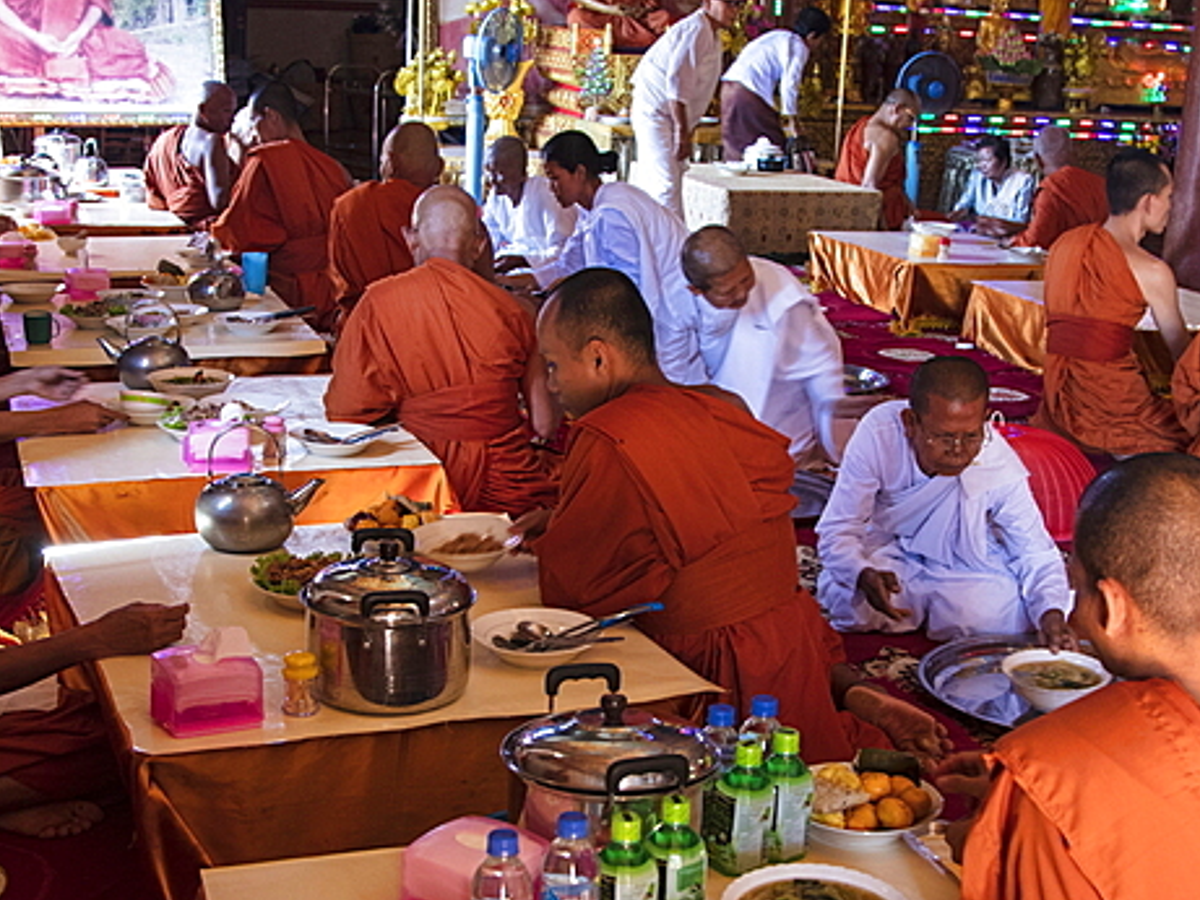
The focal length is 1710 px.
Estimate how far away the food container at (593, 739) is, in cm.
254.3
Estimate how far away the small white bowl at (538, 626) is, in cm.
359.6
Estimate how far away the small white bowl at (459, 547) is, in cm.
407.0
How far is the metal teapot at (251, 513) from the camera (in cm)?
395.5
